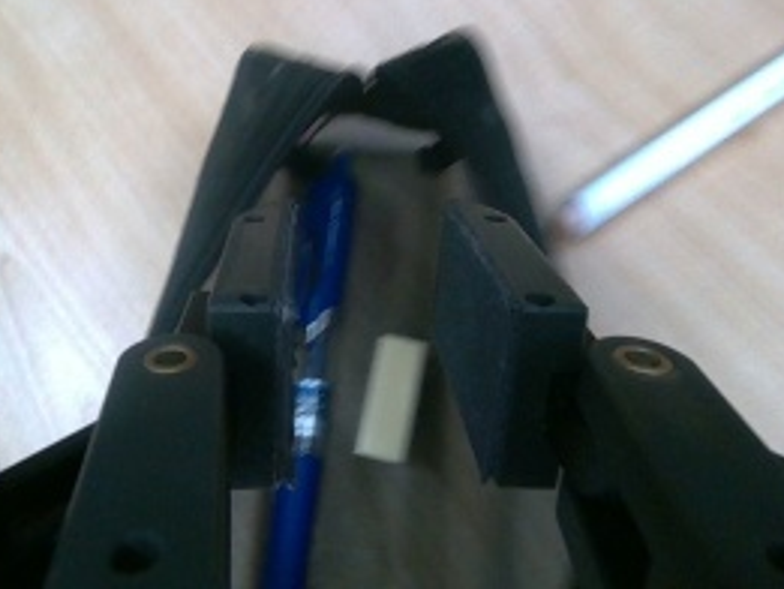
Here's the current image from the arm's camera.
[INFO] the small cream eraser-like block at column 388, row 395 z distance from camera: 18.1 centimeters
[INFO] the small cream eraser-like block at column 388, row 395 long side: 3.4 centimeters
[INFO] the small cream eraser-like block at column 388, row 395 width: 1.3 centimeters
